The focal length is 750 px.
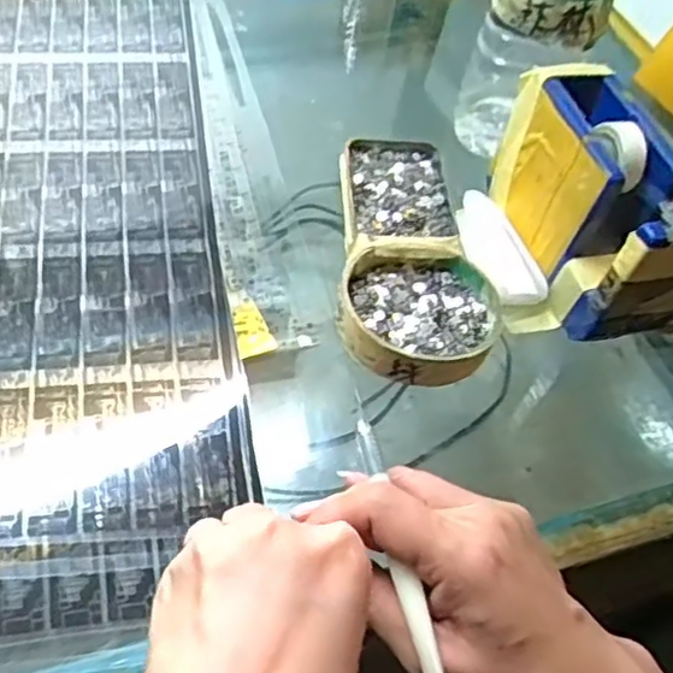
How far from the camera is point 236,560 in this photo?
0.218 m

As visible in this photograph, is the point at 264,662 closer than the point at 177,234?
Yes

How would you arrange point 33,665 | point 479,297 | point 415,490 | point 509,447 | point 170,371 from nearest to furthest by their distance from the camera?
point 33,665, point 415,490, point 170,371, point 479,297, point 509,447

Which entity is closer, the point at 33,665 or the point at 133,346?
the point at 33,665

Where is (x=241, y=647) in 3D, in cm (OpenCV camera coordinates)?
(-2.6, 8.5, 19.8)

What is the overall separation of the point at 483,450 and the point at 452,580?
41.4cm

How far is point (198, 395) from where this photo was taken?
35.0 centimetres

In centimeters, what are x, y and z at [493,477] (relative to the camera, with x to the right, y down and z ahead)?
(13.9, 12.8, 68.3)

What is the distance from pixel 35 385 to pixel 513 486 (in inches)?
18.13

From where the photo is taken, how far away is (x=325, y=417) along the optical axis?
589mm

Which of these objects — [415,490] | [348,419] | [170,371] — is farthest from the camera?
[348,419]

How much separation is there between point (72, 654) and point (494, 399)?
16.25 inches

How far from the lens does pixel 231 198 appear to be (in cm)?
44.4

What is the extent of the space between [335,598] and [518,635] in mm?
93

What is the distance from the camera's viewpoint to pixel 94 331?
36.5 centimetres

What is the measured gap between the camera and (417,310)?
402 mm

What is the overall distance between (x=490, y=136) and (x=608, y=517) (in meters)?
0.272

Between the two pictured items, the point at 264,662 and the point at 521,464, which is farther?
the point at 521,464

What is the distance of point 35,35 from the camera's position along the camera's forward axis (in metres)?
0.512

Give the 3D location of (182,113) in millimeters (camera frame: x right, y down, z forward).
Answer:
(-99, -140, 484)

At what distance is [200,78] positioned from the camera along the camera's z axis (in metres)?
0.509

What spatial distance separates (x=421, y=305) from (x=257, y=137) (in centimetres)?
16.6

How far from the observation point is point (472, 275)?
416 millimetres
